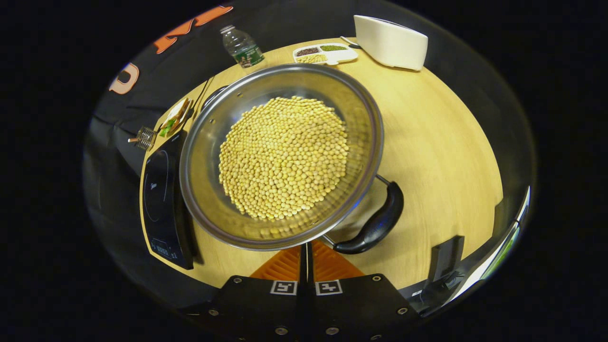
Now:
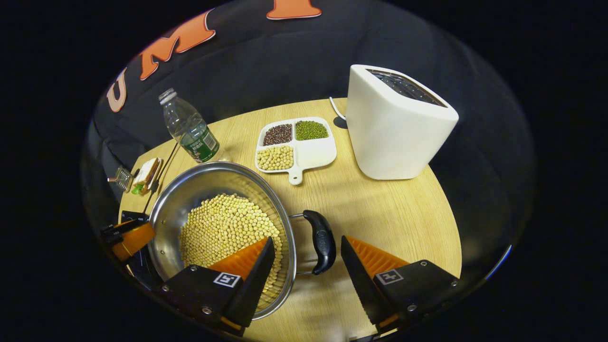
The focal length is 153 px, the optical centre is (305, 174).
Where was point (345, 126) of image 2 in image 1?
[358, 47]
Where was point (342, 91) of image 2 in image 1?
[349, 32]
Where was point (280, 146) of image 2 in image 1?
[312, 54]
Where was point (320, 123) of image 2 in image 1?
[339, 45]
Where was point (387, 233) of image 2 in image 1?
[411, 94]
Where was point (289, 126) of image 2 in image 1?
[314, 48]
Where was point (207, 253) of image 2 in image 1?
[261, 121]
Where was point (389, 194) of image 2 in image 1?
[403, 76]
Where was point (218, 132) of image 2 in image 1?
hidden
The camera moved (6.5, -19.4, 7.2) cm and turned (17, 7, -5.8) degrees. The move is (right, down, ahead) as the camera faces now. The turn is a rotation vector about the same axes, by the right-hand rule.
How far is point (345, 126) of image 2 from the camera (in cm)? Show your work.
In image 1: (358, 47)
Lens distortion: too large to triangulate
Estimated depth ≈ 35.5 cm
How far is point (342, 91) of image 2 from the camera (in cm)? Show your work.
In image 1: (349, 32)
Lens distortion: too large to triangulate
Estimated depth ≈ 46.5 cm
